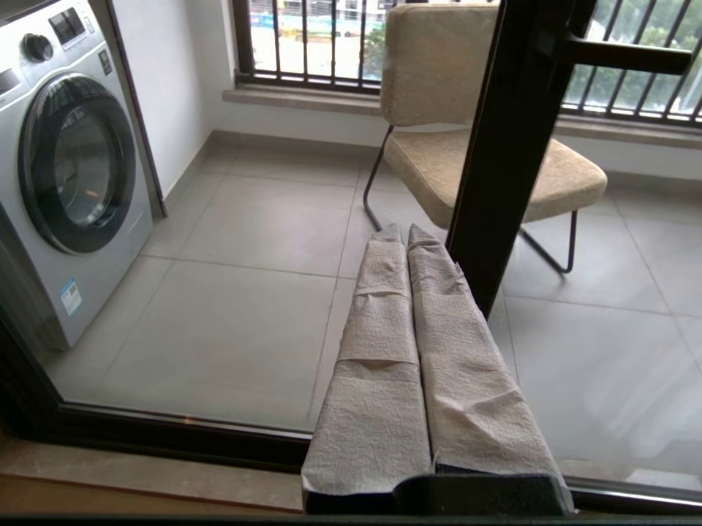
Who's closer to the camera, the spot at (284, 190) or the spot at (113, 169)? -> Weighing the spot at (284, 190) against the spot at (113, 169) for camera distance, the nearer is the spot at (113, 169).
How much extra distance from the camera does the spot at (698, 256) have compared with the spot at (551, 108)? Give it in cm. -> The spot at (698, 256) is more remote from the camera than the spot at (551, 108) by 132 cm.
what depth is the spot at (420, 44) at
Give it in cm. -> From the viewpoint of this photo, the spot at (420, 44) is 158 cm away.
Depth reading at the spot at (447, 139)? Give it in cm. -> The camera is separated from the spot at (447, 139) by 171 cm.
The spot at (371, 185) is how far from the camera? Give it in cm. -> Along the camera's viewing axis, the spot at (371, 185) is 210 cm out.
